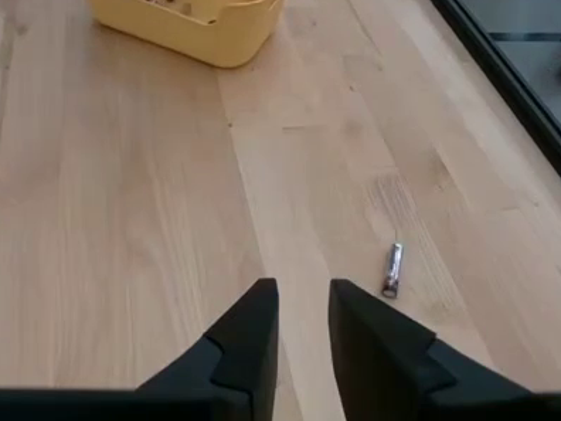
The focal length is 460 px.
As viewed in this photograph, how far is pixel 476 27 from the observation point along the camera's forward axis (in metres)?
0.54

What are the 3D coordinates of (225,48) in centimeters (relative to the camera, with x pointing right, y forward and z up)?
(-5.0, 42.4, 14.8)

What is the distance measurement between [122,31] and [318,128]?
0.719ft

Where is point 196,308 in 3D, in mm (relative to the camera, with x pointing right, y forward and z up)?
(-55, 300, -64)

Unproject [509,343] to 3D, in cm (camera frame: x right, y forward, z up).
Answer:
(15.8, 32.3, -9.2)

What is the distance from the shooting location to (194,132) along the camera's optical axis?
0.39m

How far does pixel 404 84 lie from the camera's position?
480 millimetres

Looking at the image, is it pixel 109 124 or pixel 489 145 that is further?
pixel 489 145

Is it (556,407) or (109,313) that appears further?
(109,313)

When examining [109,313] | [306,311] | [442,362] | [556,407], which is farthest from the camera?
[306,311]

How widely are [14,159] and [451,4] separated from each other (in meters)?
0.51

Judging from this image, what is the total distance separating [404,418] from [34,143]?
37.2 centimetres

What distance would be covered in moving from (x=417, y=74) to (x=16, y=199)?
399mm

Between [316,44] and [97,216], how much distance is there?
0.30 metres

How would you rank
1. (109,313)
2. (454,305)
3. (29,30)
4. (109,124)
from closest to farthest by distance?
(109,313)
(454,305)
(109,124)
(29,30)

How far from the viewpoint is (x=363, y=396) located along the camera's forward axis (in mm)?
82

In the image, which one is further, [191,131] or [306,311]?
[191,131]

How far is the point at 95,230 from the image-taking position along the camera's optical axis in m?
0.32

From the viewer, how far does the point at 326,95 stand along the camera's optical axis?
0.45m

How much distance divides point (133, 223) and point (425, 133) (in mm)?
277

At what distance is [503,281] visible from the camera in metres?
0.35

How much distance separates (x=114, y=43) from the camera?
17.60 inches

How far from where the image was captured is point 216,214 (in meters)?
0.35
